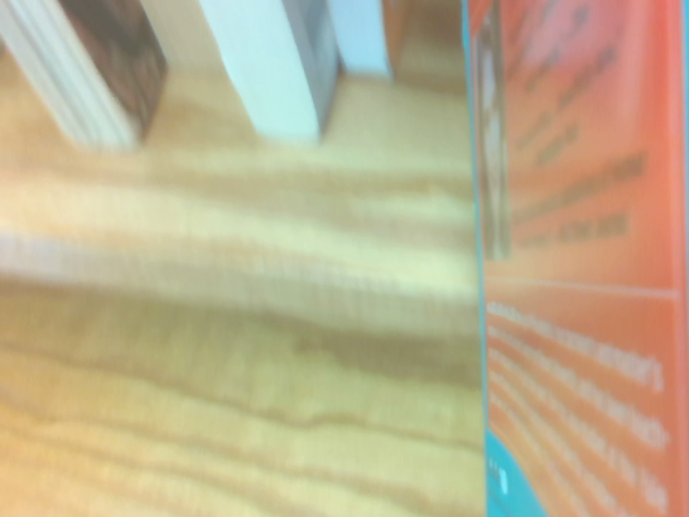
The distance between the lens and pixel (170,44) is 9.3 inches.
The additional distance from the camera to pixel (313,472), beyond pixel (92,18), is 13.1 inches.
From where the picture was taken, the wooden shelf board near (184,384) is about 22.7 inches away.
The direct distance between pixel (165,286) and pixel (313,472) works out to 13.5 inches.
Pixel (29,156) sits 8.9 inches from the camera.
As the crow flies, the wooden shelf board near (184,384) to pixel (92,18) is 15.7 inches.
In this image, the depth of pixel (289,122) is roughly 8.8 inches.
